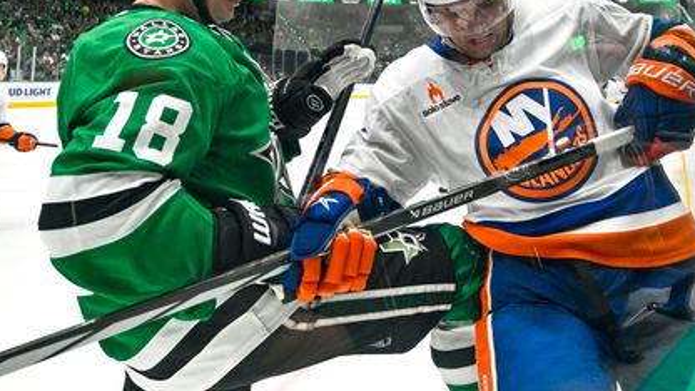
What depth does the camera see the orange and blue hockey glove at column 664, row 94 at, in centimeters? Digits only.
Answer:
191.8
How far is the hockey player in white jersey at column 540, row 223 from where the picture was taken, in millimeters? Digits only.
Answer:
2040
